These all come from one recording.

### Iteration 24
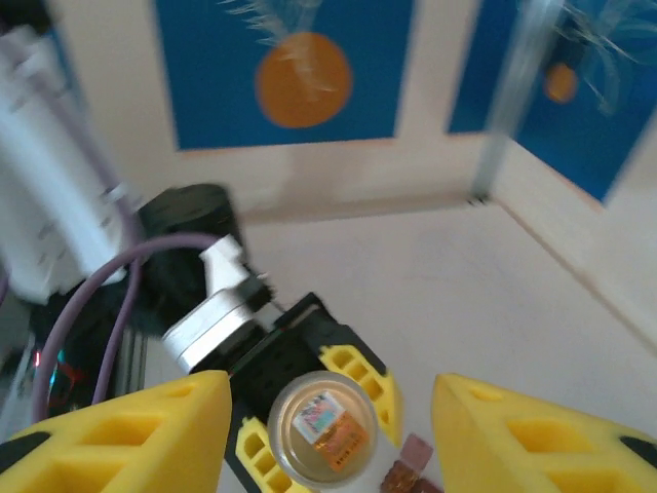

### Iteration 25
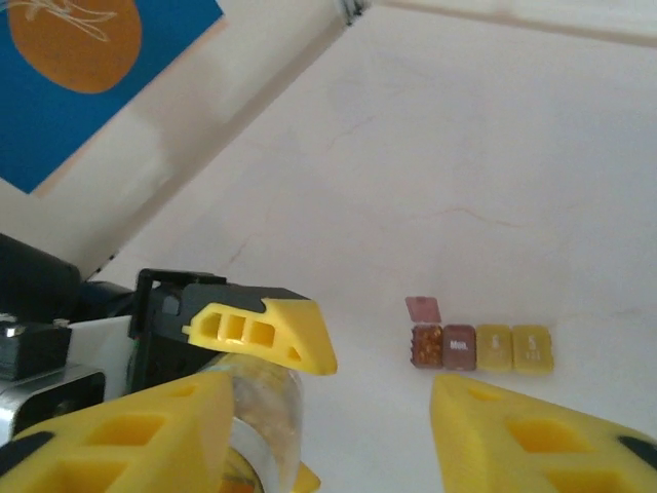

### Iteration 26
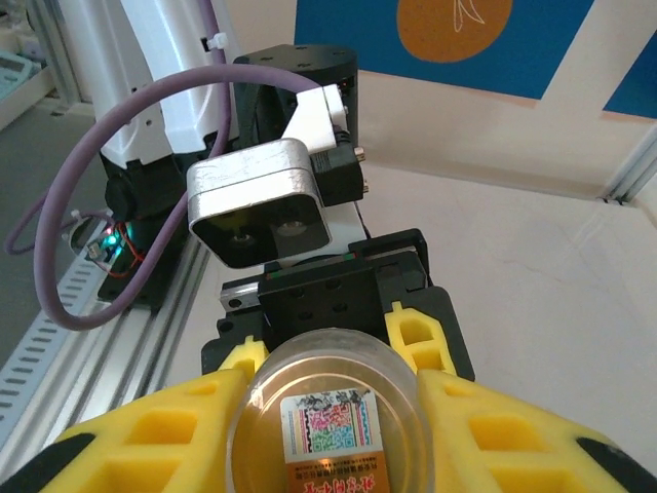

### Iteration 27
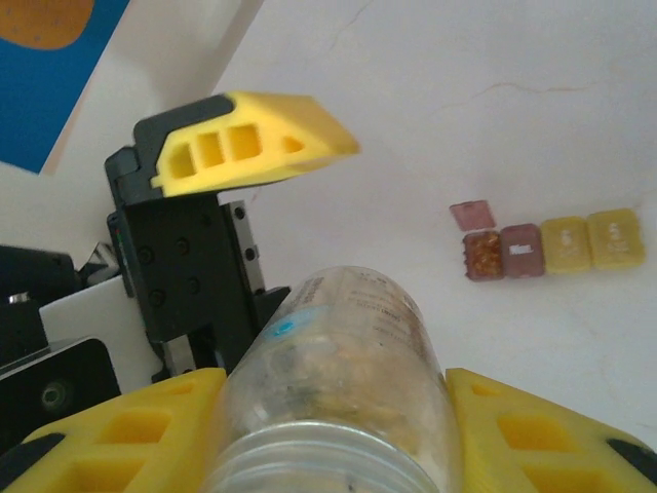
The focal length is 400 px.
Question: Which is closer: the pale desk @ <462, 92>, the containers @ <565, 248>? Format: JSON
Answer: {"value": "containers"}

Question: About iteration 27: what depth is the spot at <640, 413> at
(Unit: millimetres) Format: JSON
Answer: {"value_mm": 261}

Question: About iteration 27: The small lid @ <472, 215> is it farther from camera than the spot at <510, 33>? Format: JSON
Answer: {"value": false}

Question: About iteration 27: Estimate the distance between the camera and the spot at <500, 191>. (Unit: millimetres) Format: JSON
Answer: {"value_mm": 345}

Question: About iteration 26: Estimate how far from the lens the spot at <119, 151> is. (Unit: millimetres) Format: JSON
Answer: {"value_mm": 359}

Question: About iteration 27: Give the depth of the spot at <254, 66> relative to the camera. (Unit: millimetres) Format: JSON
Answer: {"value_mm": 573}

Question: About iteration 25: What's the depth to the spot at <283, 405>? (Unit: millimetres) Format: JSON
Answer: {"value_mm": 152}

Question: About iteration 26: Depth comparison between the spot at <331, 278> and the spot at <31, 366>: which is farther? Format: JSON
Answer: {"value": "spot at <31, 366>"}

